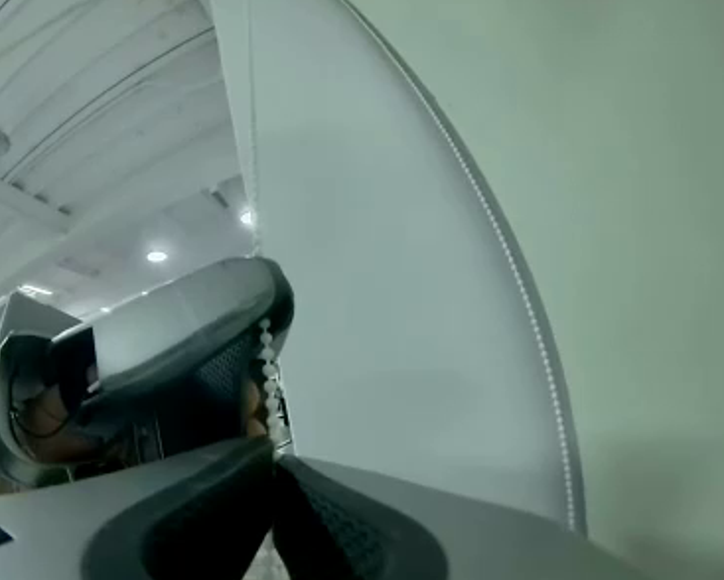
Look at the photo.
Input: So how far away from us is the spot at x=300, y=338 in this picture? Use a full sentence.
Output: The camera is separated from the spot at x=300, y=338 by 250 millimeters.
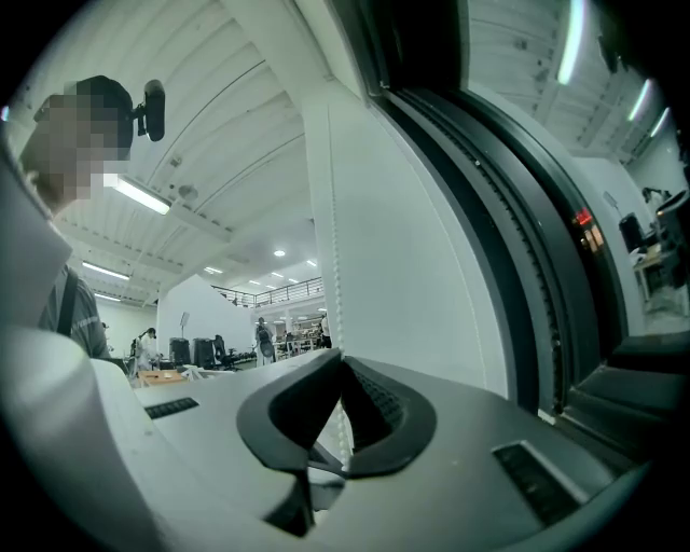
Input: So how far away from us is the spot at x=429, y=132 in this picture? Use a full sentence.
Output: The camera is separated from the spot at x=429, y=132 by 219 millimeters.
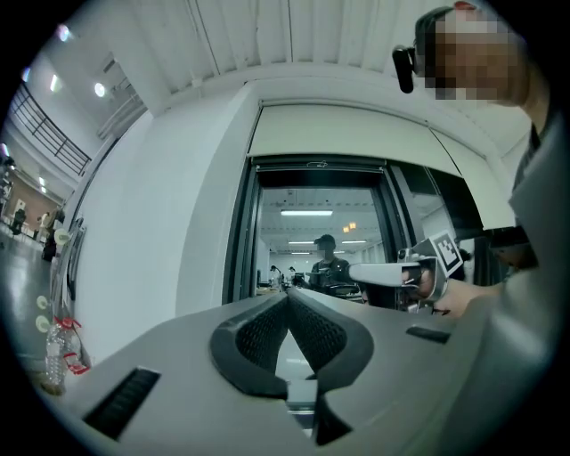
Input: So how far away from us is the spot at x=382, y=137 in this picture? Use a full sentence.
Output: The camera is separated from the spot at x=382, y=137 by 681 millimeters.
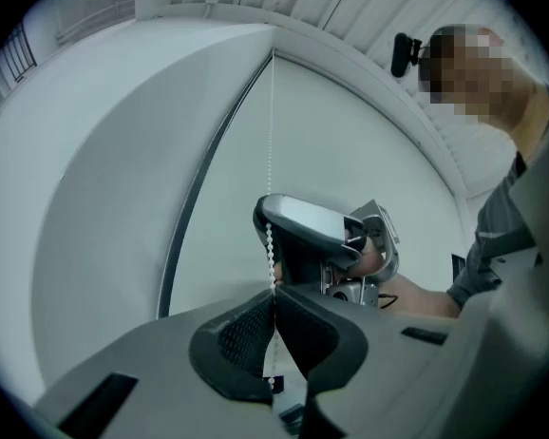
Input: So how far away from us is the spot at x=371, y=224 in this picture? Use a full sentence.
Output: The camera is separated from the spot at x=371, y=224 by 143 millimeters.
